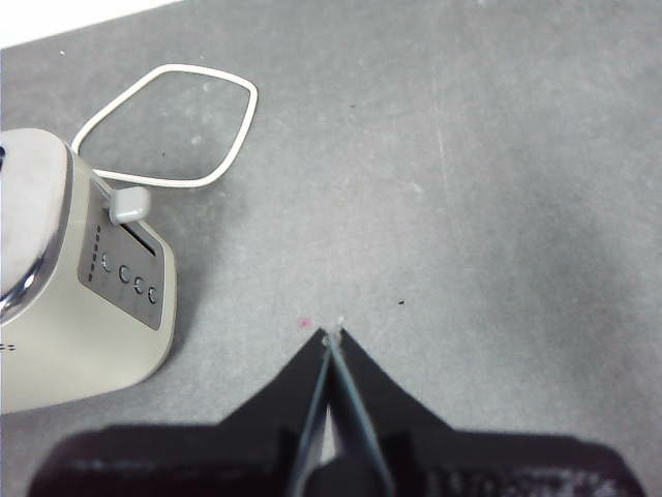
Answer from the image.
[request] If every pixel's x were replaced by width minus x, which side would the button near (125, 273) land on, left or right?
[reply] right
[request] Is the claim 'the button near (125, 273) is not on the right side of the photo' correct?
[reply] yes
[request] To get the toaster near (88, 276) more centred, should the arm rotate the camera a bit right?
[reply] no
